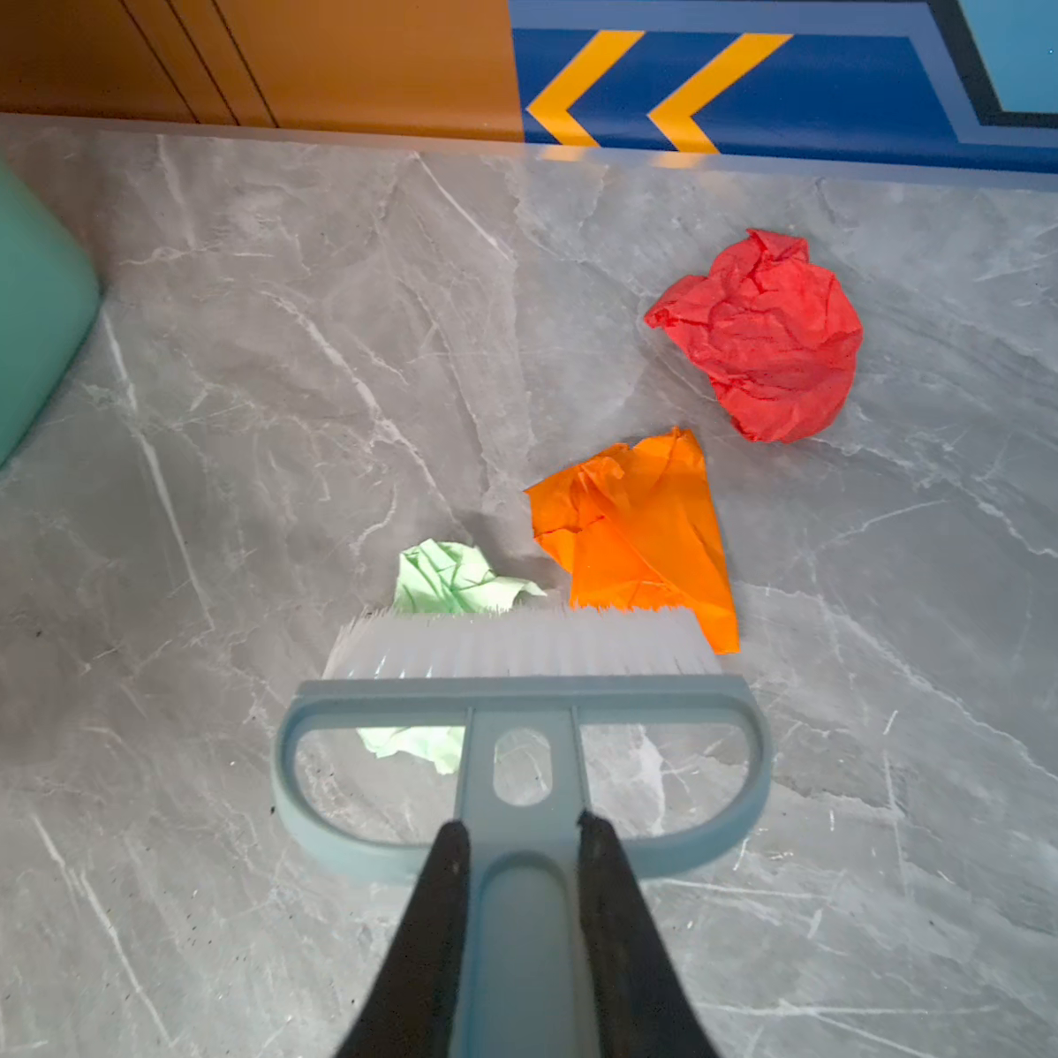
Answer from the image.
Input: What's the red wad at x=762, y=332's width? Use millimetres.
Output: Just about 97 mm.
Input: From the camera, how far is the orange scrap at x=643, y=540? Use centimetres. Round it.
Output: Depth: 29 cm.
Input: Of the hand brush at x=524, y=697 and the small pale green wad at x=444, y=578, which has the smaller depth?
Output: The hand brush sits closer.
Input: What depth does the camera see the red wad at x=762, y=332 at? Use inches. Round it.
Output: 12 in.
